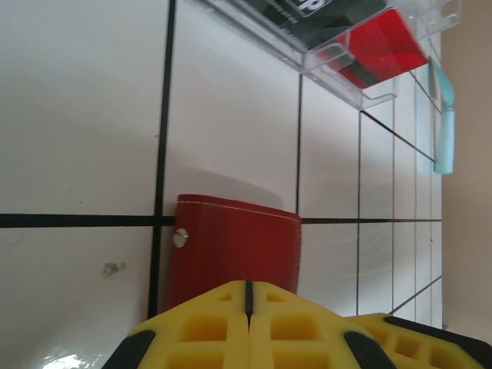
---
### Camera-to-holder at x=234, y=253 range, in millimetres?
121 millimeters

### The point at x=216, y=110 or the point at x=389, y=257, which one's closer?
the point at x=216, y=110

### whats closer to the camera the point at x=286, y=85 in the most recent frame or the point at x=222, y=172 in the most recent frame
the point at x=222, y=172 in the most recent frame

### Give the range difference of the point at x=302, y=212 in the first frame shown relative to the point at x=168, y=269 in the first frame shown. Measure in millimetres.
75 millimeters

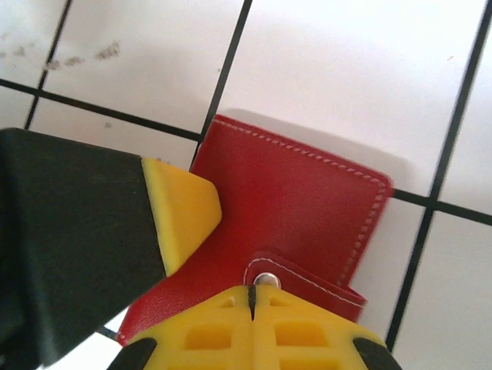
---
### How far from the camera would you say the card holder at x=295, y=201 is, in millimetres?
123 millimeters

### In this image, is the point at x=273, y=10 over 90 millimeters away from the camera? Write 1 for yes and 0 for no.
1

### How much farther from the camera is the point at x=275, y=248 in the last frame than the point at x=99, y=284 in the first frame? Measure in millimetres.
22 millimeters

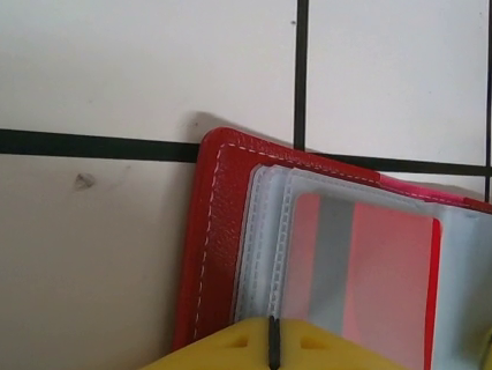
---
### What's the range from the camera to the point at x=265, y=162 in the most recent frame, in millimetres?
100 millimeters

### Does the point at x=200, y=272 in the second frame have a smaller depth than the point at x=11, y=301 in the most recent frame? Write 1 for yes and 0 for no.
0

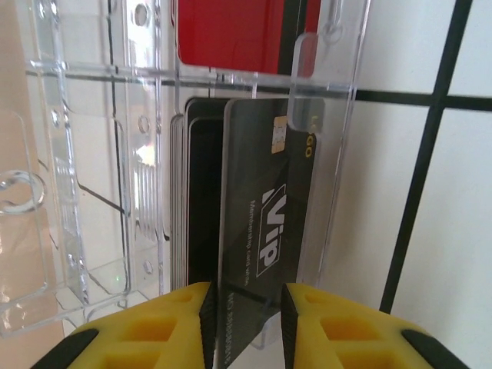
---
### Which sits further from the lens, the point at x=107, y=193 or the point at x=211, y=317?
the point at x=107, y=193

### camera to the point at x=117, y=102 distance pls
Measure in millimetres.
212 millimeters

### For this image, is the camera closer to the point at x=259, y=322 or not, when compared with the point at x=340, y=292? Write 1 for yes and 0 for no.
1

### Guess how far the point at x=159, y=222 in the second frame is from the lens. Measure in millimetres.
91 millimeters

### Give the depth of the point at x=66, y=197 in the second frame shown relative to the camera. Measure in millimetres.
78 millimeters

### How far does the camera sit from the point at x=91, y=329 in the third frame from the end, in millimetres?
78 millimeters

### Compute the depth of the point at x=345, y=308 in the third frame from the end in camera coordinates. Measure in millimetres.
115 millimeters

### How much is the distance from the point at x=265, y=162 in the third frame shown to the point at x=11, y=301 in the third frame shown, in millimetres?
54 millimeters

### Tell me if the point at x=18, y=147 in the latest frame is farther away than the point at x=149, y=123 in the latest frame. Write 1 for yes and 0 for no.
1

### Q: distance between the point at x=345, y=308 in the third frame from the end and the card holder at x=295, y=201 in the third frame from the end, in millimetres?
44 millimeters

